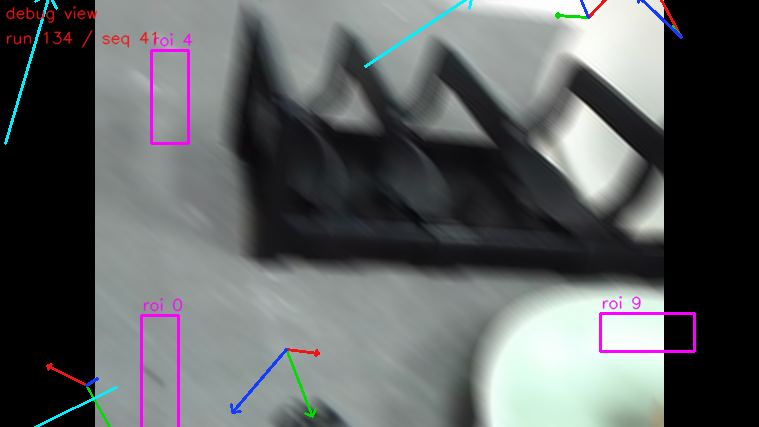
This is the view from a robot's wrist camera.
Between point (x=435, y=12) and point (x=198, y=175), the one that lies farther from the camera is point (x=435, y=12).
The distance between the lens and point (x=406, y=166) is 16.1 inches.
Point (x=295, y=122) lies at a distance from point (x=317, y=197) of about 2.2 inches.
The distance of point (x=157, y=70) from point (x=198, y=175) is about 5.1 inches.
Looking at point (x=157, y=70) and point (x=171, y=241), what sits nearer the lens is point (x=171, y=241).
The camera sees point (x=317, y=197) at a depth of 14.6 inches.
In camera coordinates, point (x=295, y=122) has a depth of 12.8 inches.
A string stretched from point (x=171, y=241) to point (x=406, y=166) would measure 5.2 inches.
